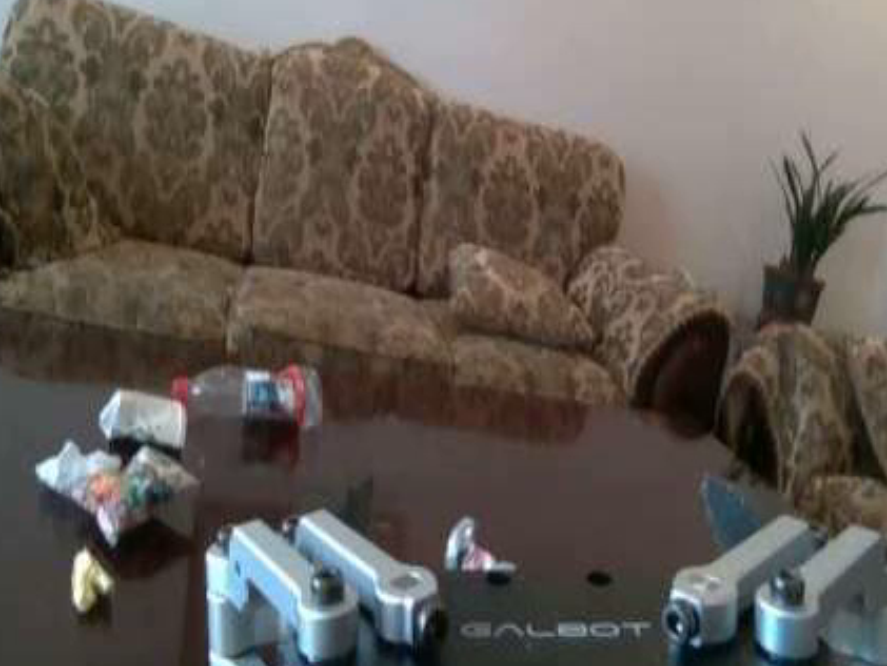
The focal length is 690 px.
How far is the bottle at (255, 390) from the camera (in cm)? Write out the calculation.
Physical size ≈ 22.0 cm
Edge pixels: (174, 380), (321, 399)
Size in the image = √((321 - 174)² + (399 - 380)²) = 148 px
Depth = focal length × physical size / size in the image = 690 × 22.0 / 148 = 102.6 cm
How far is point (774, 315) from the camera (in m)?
2.96
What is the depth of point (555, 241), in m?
2.59
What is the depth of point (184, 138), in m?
2.21
